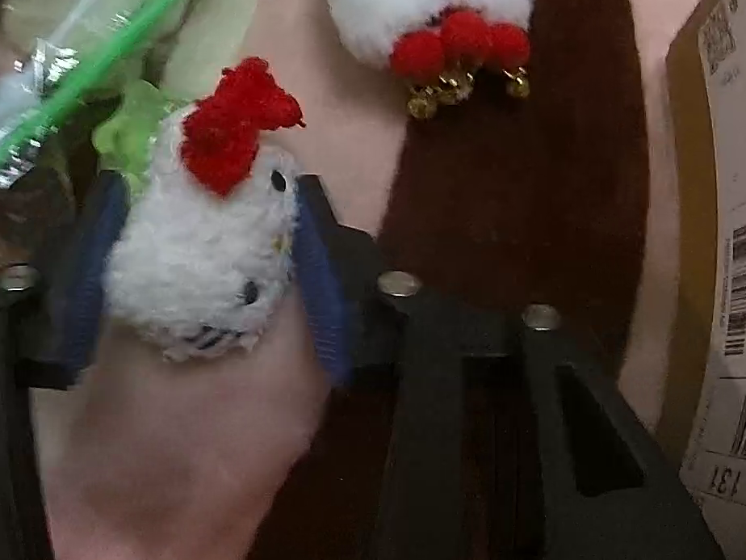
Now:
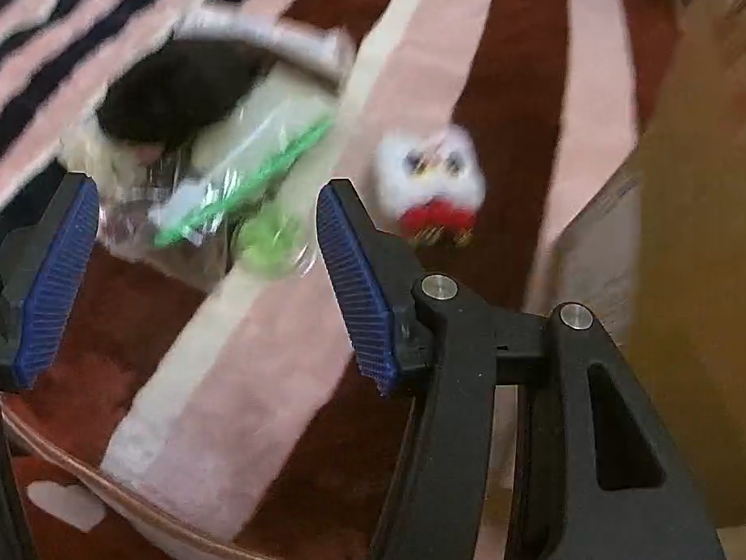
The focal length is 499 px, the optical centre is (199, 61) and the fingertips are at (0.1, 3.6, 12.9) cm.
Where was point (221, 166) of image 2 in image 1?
[58, 36]
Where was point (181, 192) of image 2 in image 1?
out of view
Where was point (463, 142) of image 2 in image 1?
out of view
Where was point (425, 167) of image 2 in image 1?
out of view
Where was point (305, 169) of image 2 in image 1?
[212, 17]
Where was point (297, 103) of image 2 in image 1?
out of view
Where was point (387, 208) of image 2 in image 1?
[360, 39]
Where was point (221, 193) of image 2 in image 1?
[45, 90]
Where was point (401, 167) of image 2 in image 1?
out of view
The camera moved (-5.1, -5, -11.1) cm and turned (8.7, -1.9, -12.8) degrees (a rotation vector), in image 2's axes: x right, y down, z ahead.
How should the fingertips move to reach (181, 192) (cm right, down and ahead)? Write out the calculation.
Match in image 1: out of view, so can't triangulate
Depth ≈ 24.8 cm
Right of the camera ≈ -1.0 cm
Down from the camera ≈ 6.7 cm
From the fingertips = (right, down, depth) - fingertips = (-1.0, 6.7, 24.8) - (0.1, 3.6, 12.9) = (-1.1, 3.1, 11.9) cm
If I closed now, would that point be between the fingertips? no
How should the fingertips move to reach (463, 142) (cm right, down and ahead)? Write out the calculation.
Match in image 1: out of view, so can't triangulate
Depth ≈ 24.5 cm
Right of the camera ≈ 14.5 cm
Down from the camera ≈ 4.5 cm
From the fingertips = (right, down, depth) - fingertips = (14.5, 4.5, 24.5) - (0.1, 3.6, 12.9) = (14.4, 0.9, 11.6) cm
If I closed now, would that point be between the fingertips? no
